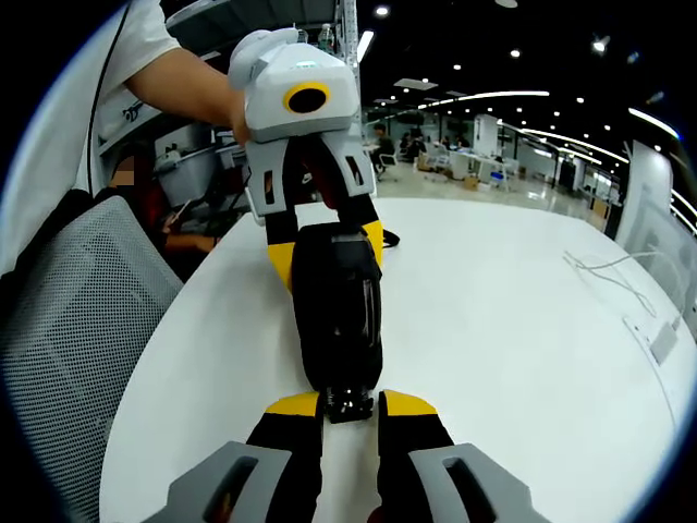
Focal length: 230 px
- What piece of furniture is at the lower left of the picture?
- A grey mesh chair
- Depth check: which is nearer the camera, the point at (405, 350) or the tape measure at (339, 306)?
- I'd say the tape measure at (339, 306).
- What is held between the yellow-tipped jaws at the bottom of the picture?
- A shiny black object
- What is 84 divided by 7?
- 84 divided by 7 is 12.
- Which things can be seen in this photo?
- A white table, two grippers with yellow-tipped jaws, a black object, a grey mesh chair, white cables, a person's arm and an office with ceiling lights.
